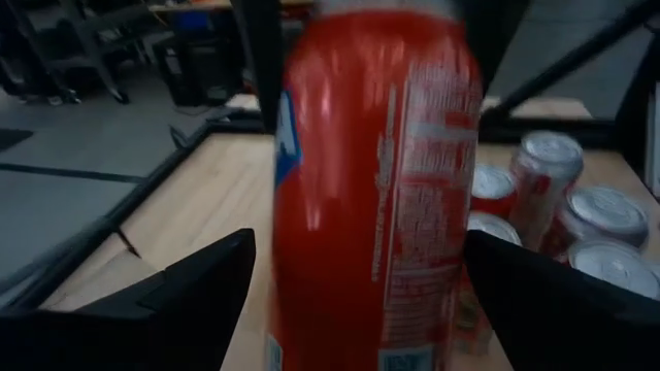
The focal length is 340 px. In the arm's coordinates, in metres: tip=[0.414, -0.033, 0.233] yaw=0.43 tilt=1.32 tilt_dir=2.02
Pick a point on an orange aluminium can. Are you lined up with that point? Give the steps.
Orange aluminium can: at (382, 102)
Where the gripper would land if lowered straight down: (362, 246)
Offset right in the image ≈ 0.005 m
Offset up in the image ≈ -0.003 m
Image right, in the arm's axes = (cos(yaw), sin(yaw)) = (cos(0.43), sin(0.43)) = (0.909, 0.417)
Image up, in the arm's axes = (-sin(yaw), cos(yaw)) = (-0.417, 0.909)
Move = offset right × image right + offset up × image up = 0.005 × (0.909, 0.417) + (-0.003) × (-0.417, 0.909) = (0.006, -0.001) m
New position = tip + move = (0.414, -0.033) + (0.006, -0.001) = (0.420, -0.034) m
Length of the move = √(0.006² + (-0.001)²) = 0.006 m
Lined up (within 0.02 m)? 0.006 < 0.02, so yes
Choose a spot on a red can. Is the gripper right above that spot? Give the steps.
Red can: at (493, 184)
Where the gripper would land if lowered straight down: (362, 246)
Offset right in the image ≈ 0.122 m
Offset up in the image ≈ 0.161 m
Image right, in the arm's axes = (cos(yaw), sin(yaw)) = (cos(0.43), sin(0.43)) = (0.909, 0.417)
Image up, in the arm's axes = (-sin(yaw), cos(yaw)) = (-0.417, 0.909)
Move = offset right × image right + offset up × image up = 0.122 × (0.909, 0.417) + 0.161 × (-0.417, 0.909) = (0.044, 0.197) m
New position = tip + move = (0.414, -0.033) + (0.044, 0.197) = (0.458, 0.164) m
Length of the move = √(0.044² + 0.197²) = 0.202 m
Lined up (within 0.02 m)? 0.202 ≥ 0.02, so no
